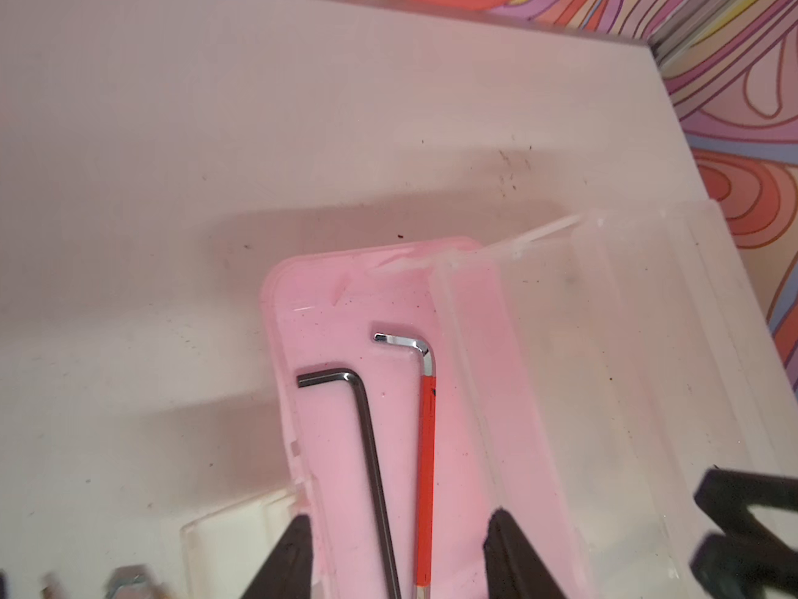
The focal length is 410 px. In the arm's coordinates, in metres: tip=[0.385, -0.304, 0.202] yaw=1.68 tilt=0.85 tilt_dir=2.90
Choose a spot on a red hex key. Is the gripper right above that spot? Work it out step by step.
Red hex key: at (426, 472)
Spot straight below the gripper: (302, 495)
Gap right in the image ~ 0.095 m
Gap up in the image ~ 0.006 m
Image right, in the arm's axes = (cos(yaw), sin(yaw)) = (cos(1.68), sin(1.68)) = (-0.109, 0.994)
Image up, in the arm's axes = (-sin(yaw), cos(yaw)) = (-0.994, -0.109)
Move = gap right * image right + gap up * image up = 0.095 * (-0.109, 0.994) + 0.006 * (-0.994, -0.109) = (-0.016, 0.094) m
Goal = tip + move = (0.385, -0.304) + (-0.016, 0.094) = (0.369, -0.210) m
Length of the move = sqrt((-0.016)**2 + 0.094**2) = 0.095 m
Lined up (within 0.02 m)? 0.095 >= 0.02, so no
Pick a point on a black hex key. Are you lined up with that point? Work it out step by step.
Black hex key: at (372, 454)
Spot straight below the gripper: (302, 495)
Gap right in the image ~ 0.055 m
Gap up in the image ~ 0.017 m
Image right, in the arm's axes = (cos(yaw), sin(yaw)) = (cos(1.68), sin(1.68)) = (-0.109, 0.994)
Image up, in the arm's axes = (-sin(yaw), cos(yaw)) = (-0.994, -0.109)
Move = gap right * image right + gap up * image up = 0.055 * (-0.109, 0.994) + 0.017 * (-0.994, -0.109) = (-0.023, 0.053) m
Goal = tip + move = (0.385, -0.304) + (-0.023, 0.053) = (0.362, -0.251) m
Length of the move = sqrt((-0.023)**2 + 0.053**2) = 0.058 m
Lined up (within 0.02 m)? 0.058 >= 0.02, so no
